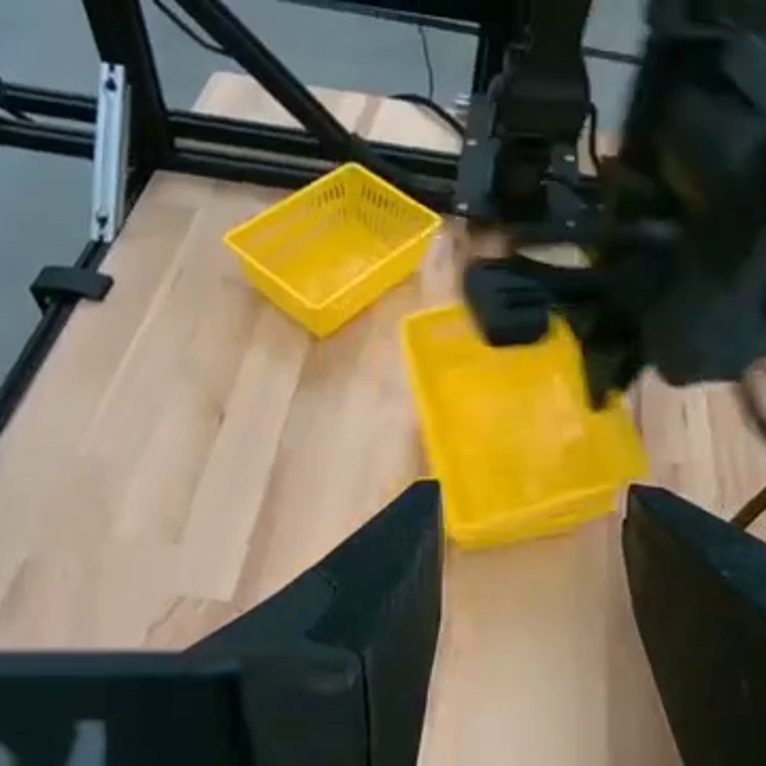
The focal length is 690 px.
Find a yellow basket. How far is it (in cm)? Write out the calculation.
Location: (332, 245)
Opposite edges: (300, 190), (378, 296)
Size in pixels = sqrt((378 - 300)^2 + (296 - 190)^2) = 132 px
Actual size: about 12.3 cm
Distance = focal length * actual size / size in pixels = 690 * 12.3 / 132 = 64.3 cm
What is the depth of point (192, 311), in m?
0.58
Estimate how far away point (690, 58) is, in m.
0.25
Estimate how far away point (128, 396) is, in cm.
52.9
